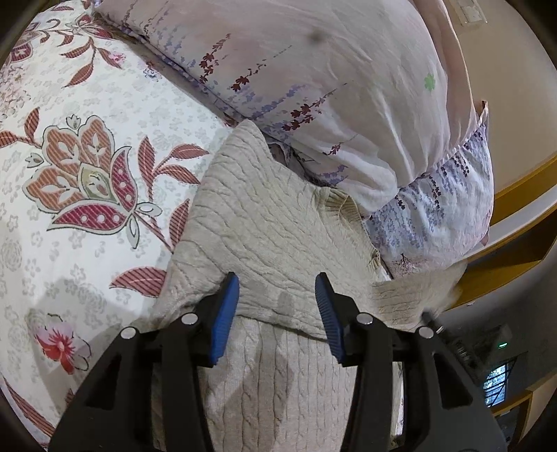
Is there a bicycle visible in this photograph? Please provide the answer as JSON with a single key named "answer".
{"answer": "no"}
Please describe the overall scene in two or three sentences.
A beige knitted garment lies on a surface covered with a floral-patterned sheet, with patterned pillows beyond it. Black gripper fingers with blue tips extend into view from the bottom of the image. Wood-toned edges and a beige background appear on the right side.
From the camera, how far is pixel (238, 387) (millimeters)? Number only.
91
Estimate the camera's range to the pillow at (331, 80). Use millimeters. Number only.
149
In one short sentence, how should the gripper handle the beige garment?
Pinch a loose fold gently and lift it slowly so that the fabric is not stretched.
Could you estimate how far pixel (398, 345) is from the camera (millimeters)? Number only.
64
